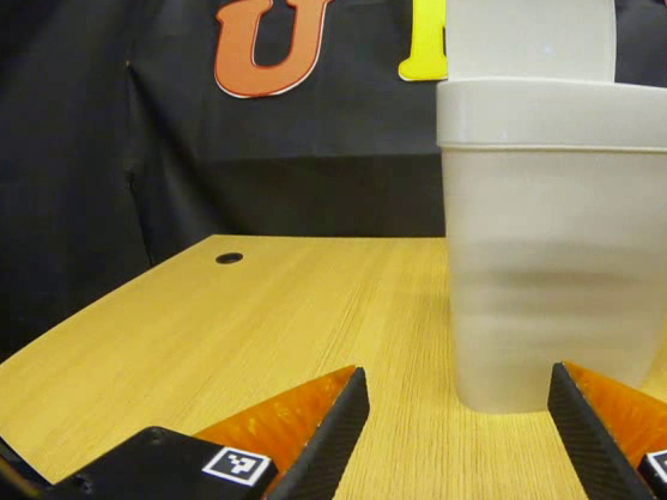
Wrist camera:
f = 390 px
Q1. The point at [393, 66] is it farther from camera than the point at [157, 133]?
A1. Nope.

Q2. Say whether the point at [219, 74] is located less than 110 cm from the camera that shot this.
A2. Yep.

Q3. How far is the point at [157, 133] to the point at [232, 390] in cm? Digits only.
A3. 72.1

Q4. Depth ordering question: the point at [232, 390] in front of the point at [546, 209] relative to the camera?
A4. Nope.

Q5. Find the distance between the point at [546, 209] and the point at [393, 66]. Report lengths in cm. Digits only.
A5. 56.0

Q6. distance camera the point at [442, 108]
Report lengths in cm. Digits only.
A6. 19.7

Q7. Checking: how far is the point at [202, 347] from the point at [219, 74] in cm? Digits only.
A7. 63.7

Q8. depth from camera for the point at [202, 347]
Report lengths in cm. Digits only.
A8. 41.5

